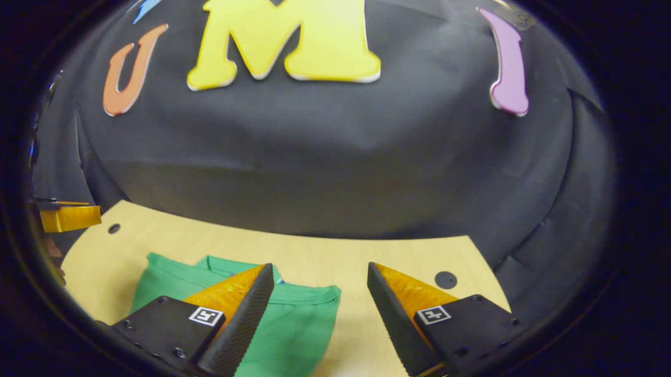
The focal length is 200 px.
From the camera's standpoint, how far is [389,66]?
0.823 ft

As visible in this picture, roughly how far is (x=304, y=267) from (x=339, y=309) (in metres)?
0.119

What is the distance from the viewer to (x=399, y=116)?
0.956 ft

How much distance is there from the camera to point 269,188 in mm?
367

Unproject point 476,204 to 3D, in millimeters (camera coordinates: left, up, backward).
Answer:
(-343, -46, -387)

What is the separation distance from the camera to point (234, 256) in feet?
1.134

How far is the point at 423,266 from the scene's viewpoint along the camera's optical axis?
363 mm

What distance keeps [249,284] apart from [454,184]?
403mm

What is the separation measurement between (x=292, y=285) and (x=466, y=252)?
0.412 m

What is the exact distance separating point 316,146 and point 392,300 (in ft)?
0.927

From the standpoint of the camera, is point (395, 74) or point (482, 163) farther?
point (482, 163)

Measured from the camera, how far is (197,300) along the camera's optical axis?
6.9cm

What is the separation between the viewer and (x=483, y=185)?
355mm

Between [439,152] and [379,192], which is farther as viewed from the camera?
[379,192]

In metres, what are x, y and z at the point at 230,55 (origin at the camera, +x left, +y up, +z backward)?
(0.177, 0.268, -0.234)

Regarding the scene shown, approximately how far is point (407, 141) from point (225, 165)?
1.103 feet

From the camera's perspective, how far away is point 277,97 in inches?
11.05

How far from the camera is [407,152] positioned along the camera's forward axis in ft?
1.064

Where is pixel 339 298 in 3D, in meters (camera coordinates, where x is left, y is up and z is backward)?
(-0.011, -0.213, -0.291)

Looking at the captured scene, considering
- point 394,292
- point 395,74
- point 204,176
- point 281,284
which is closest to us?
point 394,292

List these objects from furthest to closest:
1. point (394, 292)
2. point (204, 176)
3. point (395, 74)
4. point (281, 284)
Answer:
point (204, 176) > point (281, 284) > point (395, 74) > point (394, 292)

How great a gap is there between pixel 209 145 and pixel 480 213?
641 millimetres

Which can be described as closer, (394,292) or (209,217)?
(394,292)
